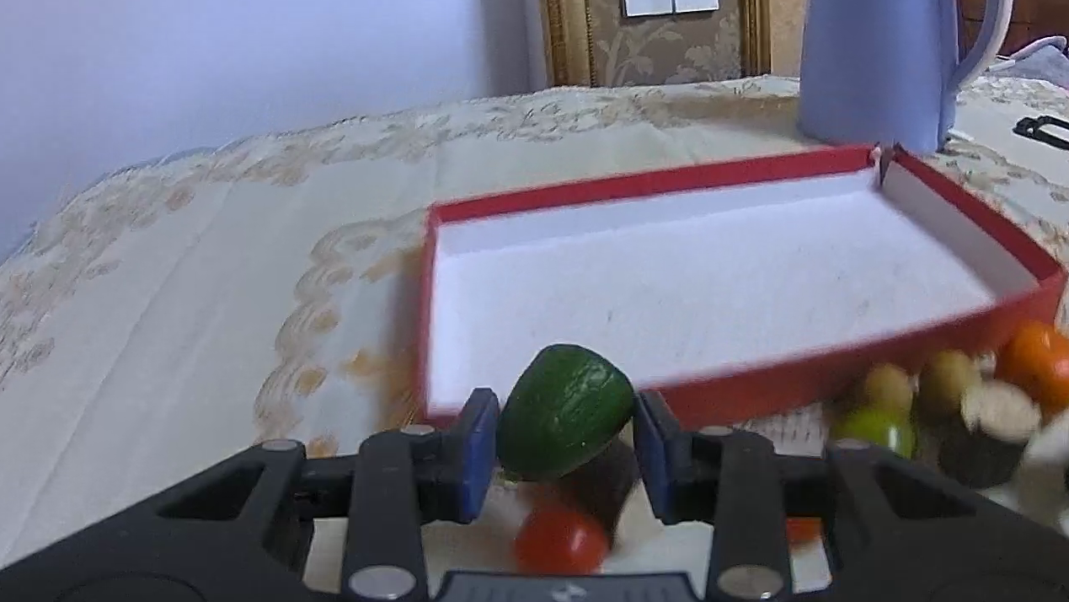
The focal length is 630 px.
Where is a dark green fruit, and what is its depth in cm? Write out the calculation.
Position in the image: (568, 403)
Edges: (516, 384), (602, 450)
Span in pixels = sqrt((602 - 516)^2 + (450 - 384)^2) = 108 px
Actual span ≈ 2.7 cm
Depth = focal length * actual span / span in pixels = 630 * 2.7 / 108 = 15.8 cm
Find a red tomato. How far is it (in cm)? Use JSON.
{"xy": [558, 540], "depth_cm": 17.9}
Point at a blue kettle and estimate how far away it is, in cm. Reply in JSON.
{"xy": [881, 68], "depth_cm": 47.1}
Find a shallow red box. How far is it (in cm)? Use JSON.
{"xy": [745, 289], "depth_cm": 32.7}
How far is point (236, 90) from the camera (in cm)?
89.0
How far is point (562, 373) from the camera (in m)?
0.150
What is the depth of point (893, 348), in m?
0.234
